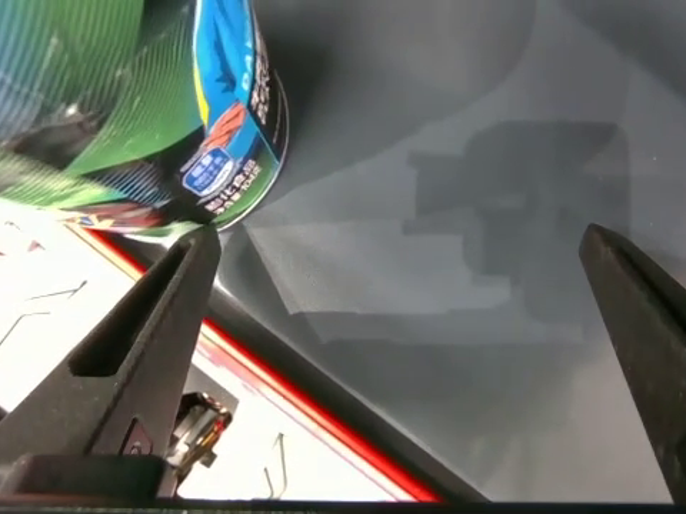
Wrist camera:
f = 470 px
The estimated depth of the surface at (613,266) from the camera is 4.2 in.
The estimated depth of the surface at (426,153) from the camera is 5.5 in.
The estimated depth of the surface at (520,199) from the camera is 5.5 in.
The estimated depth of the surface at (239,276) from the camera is 5.4 in.
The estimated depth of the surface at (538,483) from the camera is 5.2 in.
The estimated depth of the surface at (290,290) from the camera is 5.4 in.
